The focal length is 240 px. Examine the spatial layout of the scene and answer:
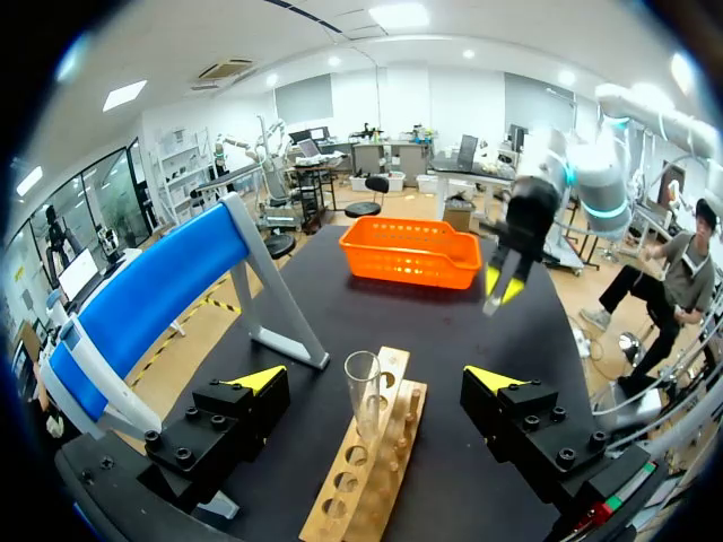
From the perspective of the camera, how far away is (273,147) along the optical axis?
2.779m

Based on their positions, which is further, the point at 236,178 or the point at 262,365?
the point at 236,178

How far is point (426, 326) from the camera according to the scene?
41.4cm

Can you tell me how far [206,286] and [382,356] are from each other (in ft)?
0.687

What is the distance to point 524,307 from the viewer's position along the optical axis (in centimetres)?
42.9

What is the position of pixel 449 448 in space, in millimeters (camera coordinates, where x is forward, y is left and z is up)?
(242, -97, -212)

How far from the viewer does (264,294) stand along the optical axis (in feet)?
1.673

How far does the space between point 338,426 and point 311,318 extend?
0.218m

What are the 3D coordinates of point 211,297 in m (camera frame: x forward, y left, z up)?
(1.745, 1.402, -0.128)

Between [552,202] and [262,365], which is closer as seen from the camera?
[552,202]

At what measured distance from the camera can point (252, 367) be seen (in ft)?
1.167

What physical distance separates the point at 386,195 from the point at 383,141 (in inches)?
46.16

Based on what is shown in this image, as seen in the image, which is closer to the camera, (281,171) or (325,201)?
(281,171)

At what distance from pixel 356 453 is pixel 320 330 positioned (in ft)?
0.765

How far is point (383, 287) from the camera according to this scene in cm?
50.6

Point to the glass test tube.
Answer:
[364, 395]

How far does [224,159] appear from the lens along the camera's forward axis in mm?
2157

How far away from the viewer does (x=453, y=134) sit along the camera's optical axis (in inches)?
159.36
